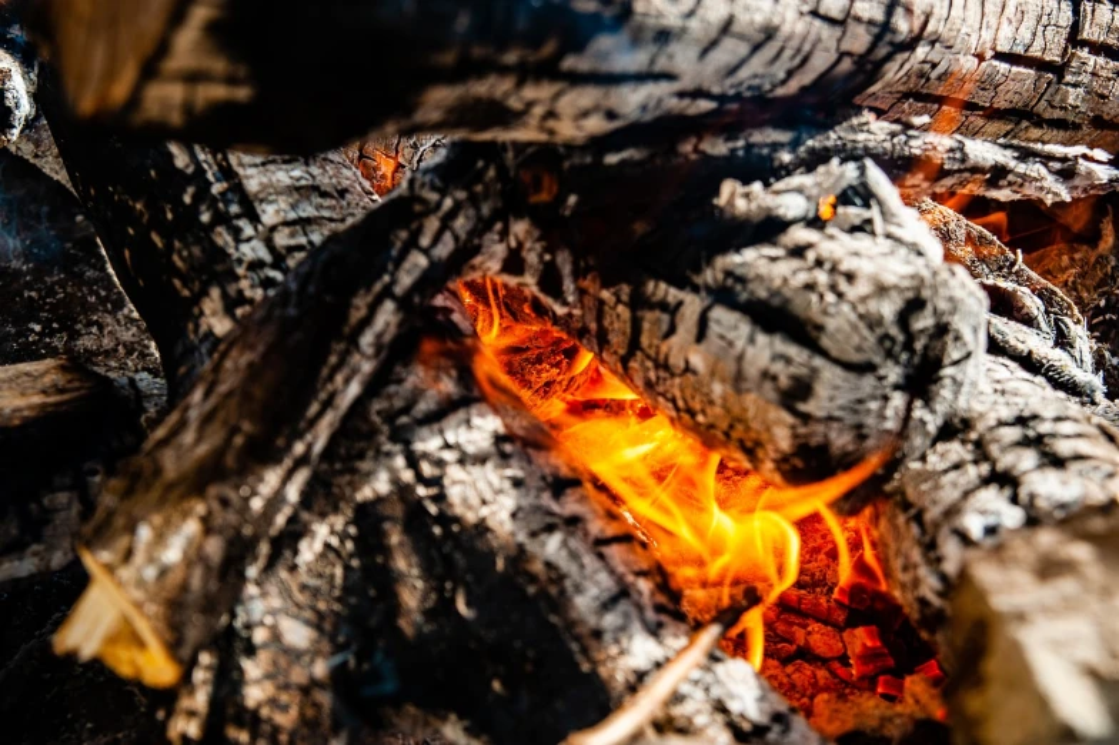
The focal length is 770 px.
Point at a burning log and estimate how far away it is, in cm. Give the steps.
Location: (271, 446)
Endpoints: (87, 655), (468, 150)
Span in pixels = sqrt((468 - 87)^2 + (655 - 150)^2) = 633 px
Actual span: about 17.8 cm
Distance from the camera = focal length * actual span / span in pixels = 770 * 17.8 / 633 = 21.7 cm
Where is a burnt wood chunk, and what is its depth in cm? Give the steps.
Location: (203, 229)
Endpoints: (94, 223), (360, 217)
Span in pixels = sqrt((360 - 94)^2 + (223 - 217)^2) = 266 px
Actual span: about 10.1 cm
Distance from the camera = focal length * actual span / span in pixels = 770 * 10.1 / 266 = 29.2 cm
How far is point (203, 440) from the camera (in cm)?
21.2
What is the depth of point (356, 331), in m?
0.227
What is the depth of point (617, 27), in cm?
19.0
